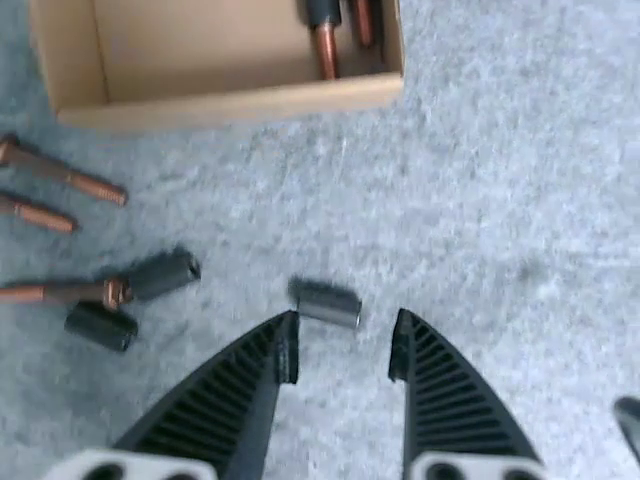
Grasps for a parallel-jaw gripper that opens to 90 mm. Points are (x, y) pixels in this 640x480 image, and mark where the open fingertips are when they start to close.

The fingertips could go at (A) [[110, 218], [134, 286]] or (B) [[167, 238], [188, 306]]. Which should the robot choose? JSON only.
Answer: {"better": "B", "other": "finger_hits_object"}

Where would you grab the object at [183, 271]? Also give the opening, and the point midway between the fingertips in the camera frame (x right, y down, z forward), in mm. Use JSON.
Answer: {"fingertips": [[151, 240], [183, 308]], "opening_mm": 41, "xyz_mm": [-92, 19, 253]}

